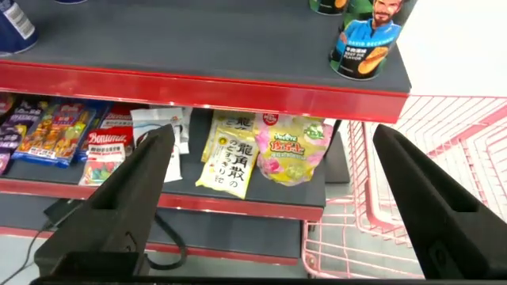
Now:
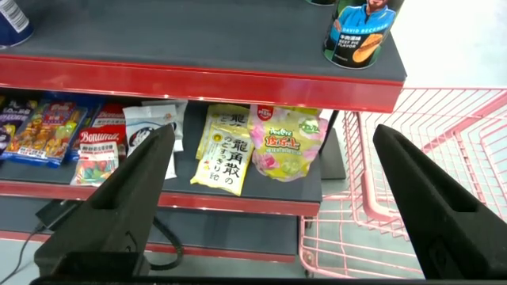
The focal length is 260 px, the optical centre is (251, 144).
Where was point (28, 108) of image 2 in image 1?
[38, 109]
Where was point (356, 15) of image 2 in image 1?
[361, 29]
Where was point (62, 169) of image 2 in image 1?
[71, 169]
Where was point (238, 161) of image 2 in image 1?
[243, 165]
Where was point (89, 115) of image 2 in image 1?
[98, 116]
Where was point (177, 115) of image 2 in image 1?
[184, 118]
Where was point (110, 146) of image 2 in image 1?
[117, 148]
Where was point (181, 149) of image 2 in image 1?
[186, 151]
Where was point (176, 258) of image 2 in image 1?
[180, 258]
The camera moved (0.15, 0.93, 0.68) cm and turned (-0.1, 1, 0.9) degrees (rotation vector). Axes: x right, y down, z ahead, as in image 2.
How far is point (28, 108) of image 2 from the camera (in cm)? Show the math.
Match in image 1: (38, 109)
Lens distortion: small
Corrected for the turn = (38, 109) rotated by (0.1, -1, -0.9) degrees = (30, 111)
Parallax in y = 111 - 108 = 3 px, too small to triangulate
Depth ≈ 77.1 cm
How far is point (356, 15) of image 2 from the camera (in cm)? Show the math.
Match in image 1: (361, 29)
Lens distortion: small
Corrected for the turn = (361, 29) rotated by (0.1, -1, -0.9) degrees = (354, 28)
Parallax in y = 28 - 15 = 13 px
Pixels from centre = 28 - 144 = -116 px
Depth = (focal length * move down - pixels from centre * move ahead) / parallax = (260 * 0.93 - (-116) * 0.68) / 13 = (241.8 - (-78.88)) / 13 = 320.68 / 13 = 24.7 cm
